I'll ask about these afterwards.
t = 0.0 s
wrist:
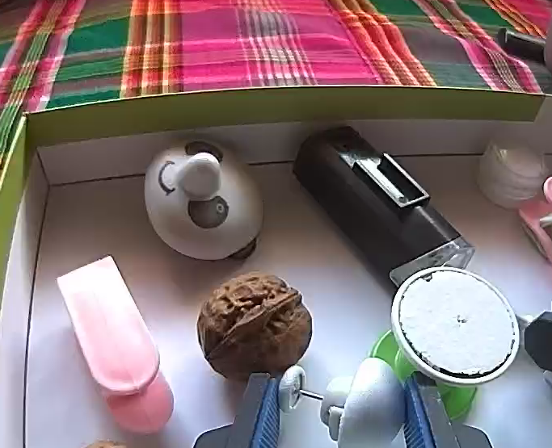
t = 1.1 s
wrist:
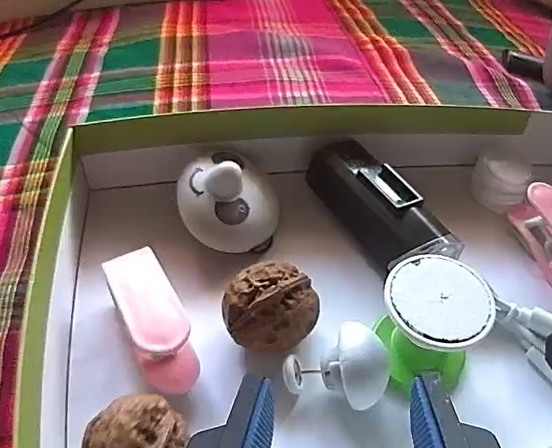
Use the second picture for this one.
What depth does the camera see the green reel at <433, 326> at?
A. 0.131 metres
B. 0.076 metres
A
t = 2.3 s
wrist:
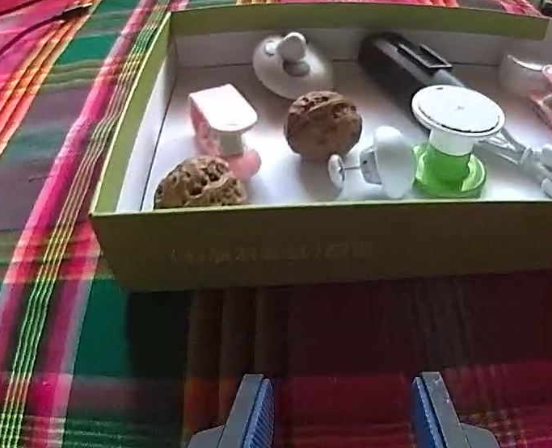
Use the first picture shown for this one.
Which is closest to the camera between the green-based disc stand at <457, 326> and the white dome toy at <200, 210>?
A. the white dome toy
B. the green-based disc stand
B
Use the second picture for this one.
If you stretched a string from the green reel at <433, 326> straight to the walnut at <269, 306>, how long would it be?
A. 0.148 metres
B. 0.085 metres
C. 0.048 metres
C
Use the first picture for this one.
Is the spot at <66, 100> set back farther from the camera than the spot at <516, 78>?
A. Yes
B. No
B
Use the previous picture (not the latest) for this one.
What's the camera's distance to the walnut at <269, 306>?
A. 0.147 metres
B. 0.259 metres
A
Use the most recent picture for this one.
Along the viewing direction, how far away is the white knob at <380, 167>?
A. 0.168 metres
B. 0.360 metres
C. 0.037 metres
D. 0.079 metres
A
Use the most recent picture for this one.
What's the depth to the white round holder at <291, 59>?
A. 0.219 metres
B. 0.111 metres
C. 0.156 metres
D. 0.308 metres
A
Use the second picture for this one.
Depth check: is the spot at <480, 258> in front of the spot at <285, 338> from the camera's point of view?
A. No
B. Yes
A
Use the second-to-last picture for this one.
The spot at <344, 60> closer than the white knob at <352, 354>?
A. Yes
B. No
B
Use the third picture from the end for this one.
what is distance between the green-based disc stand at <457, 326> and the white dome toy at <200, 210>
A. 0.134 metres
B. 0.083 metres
B
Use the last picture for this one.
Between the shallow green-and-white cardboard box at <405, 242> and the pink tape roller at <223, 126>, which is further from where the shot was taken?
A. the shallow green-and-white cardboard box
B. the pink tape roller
B
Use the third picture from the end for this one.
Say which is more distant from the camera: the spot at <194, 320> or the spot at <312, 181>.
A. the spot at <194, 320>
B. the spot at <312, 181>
B
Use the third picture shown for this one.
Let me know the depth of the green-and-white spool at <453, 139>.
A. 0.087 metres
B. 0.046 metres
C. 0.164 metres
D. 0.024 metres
C
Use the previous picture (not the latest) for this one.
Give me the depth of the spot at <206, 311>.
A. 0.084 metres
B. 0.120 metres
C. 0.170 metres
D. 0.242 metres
C
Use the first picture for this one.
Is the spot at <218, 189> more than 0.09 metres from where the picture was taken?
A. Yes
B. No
A
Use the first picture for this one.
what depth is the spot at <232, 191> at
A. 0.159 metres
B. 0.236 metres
A
